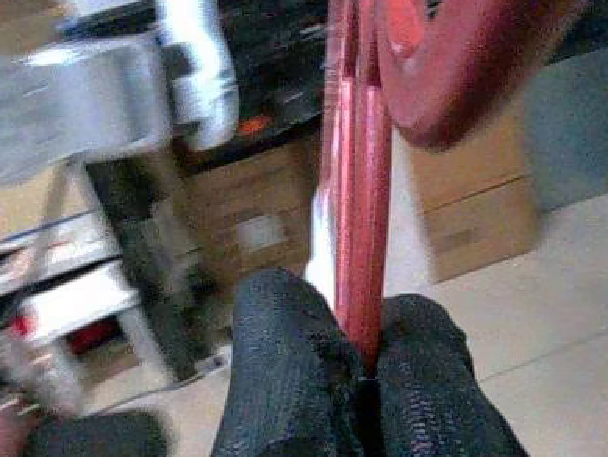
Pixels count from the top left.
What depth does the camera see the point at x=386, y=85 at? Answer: 7.4 centimetres
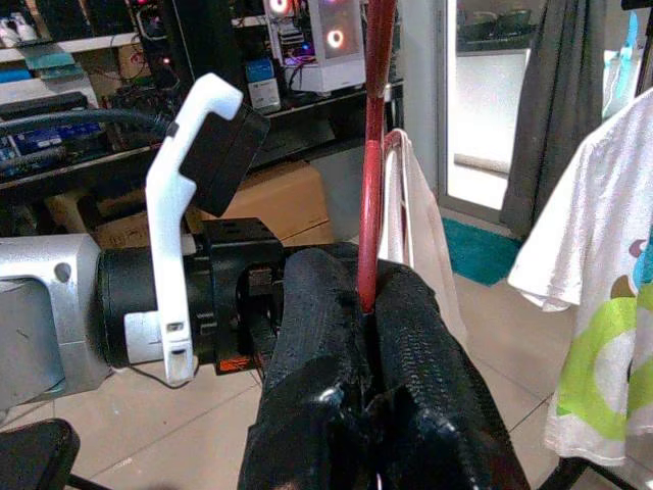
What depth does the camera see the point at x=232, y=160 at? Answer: 14.4 centimetres
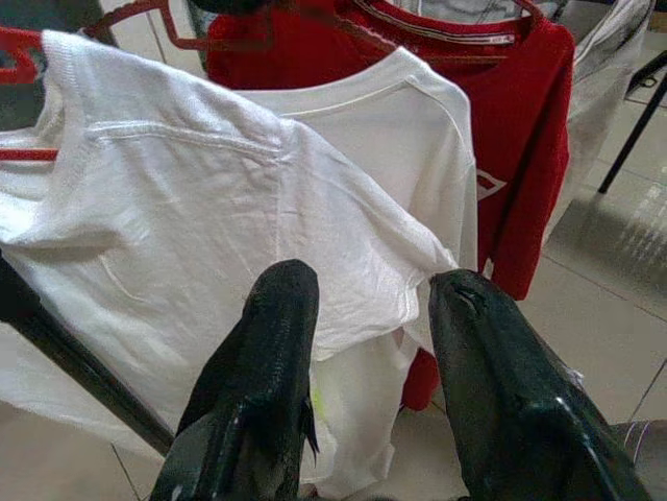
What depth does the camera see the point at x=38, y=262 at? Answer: 27.7 centimetres
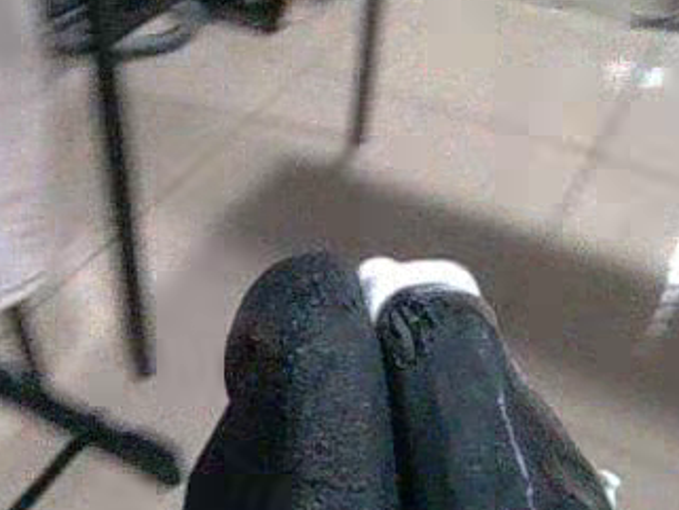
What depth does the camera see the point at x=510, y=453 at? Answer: 6.3 centimetres
